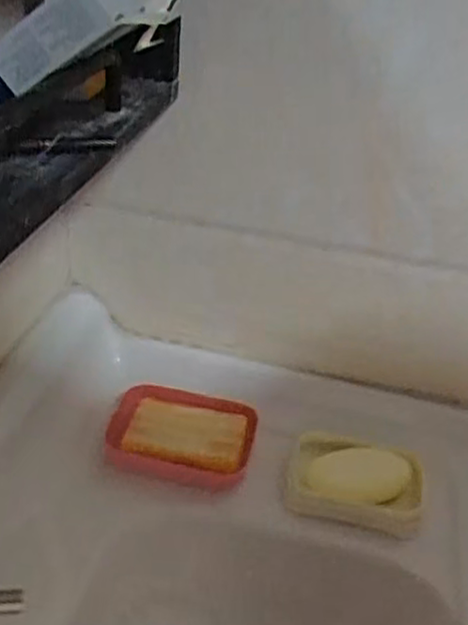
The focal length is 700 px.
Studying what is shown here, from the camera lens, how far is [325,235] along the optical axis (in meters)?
0.624

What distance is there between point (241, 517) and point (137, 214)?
0.948 feet

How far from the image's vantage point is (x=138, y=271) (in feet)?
2.250

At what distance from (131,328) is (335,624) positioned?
33.4 cm

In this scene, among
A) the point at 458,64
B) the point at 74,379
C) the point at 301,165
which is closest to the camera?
the point at 458,64

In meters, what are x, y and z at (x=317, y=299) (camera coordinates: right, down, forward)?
(0.079, -0.012, 0.660)

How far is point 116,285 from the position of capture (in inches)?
27.43

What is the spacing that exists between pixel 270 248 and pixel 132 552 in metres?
0.290

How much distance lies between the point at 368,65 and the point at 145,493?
39.1cm

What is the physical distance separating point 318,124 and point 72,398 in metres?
0.326

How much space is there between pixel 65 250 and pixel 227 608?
35.3cm

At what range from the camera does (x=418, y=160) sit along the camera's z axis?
55.3 cm

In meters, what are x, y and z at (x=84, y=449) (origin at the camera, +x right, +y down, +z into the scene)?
(-0.131, 0.119, 0.612)

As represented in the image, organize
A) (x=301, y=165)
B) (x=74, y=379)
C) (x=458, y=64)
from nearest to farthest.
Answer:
(x=458, y=64) → (x=301, y=165) → (x=74, y=379)

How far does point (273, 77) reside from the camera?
0.528m

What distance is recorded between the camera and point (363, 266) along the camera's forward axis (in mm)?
632

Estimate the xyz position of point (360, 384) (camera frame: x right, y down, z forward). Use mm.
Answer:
(125, 71, 691)

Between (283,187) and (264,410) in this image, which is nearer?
(283,187)

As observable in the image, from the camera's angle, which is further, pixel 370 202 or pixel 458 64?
pixel 370 202

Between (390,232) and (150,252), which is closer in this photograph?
(390,232)

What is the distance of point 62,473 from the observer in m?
0.586

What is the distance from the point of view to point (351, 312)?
0.658m

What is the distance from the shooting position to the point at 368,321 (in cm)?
66.0
